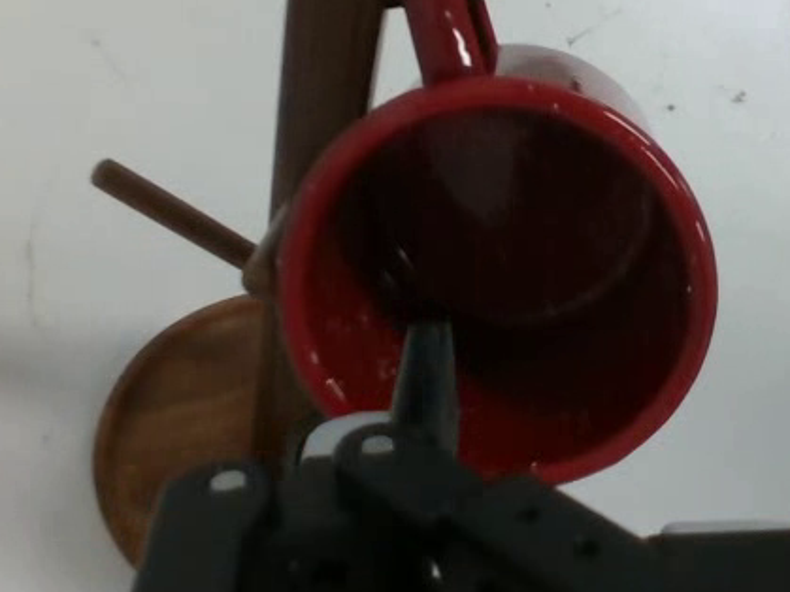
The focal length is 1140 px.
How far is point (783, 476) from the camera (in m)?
0.508
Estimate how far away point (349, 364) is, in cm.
27.5
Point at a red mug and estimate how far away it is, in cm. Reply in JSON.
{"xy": [498, 204], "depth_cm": 31.5}
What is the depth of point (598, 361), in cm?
30.0
